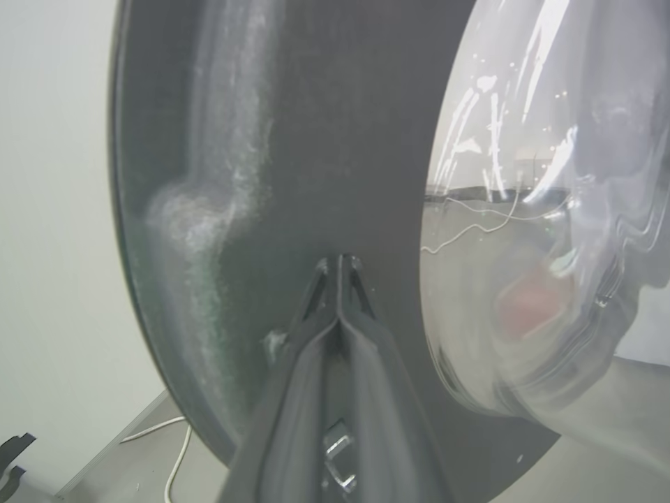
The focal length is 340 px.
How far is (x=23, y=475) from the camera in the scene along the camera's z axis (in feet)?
1.819

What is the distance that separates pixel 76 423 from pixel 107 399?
0.058m

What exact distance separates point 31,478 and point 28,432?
0.294 feet

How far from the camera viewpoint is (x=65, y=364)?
57.8 centimetres

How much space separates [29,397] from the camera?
1.781 feet

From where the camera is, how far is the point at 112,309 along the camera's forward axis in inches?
24.32

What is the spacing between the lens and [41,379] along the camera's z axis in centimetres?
55.1

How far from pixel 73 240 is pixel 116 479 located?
0.478m

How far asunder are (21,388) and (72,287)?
168 millimetres

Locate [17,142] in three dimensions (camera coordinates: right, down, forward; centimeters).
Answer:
(-42.2, -14.5, 45.3)

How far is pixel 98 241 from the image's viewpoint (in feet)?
1.895

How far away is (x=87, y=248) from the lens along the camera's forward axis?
1.853ft

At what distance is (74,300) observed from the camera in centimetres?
56.3

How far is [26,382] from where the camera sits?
0.536 meters

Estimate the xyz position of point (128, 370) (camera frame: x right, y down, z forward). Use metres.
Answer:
(-0.398, 0.229, 0.676)

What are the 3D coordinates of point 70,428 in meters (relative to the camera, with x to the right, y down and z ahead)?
(-0.463, 0.310, 0.608)
